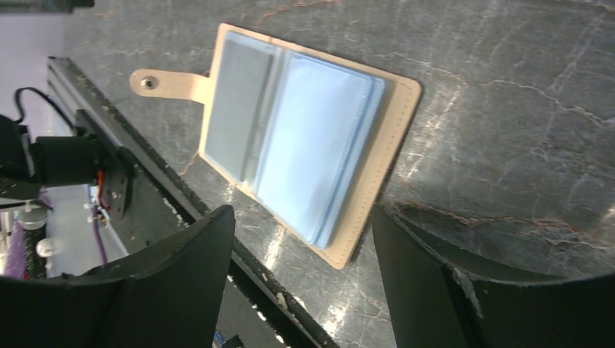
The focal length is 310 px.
Query: At what distance from the camera does the spot at pixel (125, 226) appear? (in meters)
Result: About 0.378 m
Query: Given the spot at pixel (486, 237) and the spot at pixel (333, 307), return the one closer to the camera.
Result: The spot at pixel (486, 237)
Query: what's the real distance the spot at pixel (333, 307) to the spot at pixel (486, 237)
(in meters)
Result: About 0.096 m
Query: In this image, which is closer: the spot at pixel (465, 181) or the spot at pixel (173, 117)?
Result: The spot at pixel (465, 181)
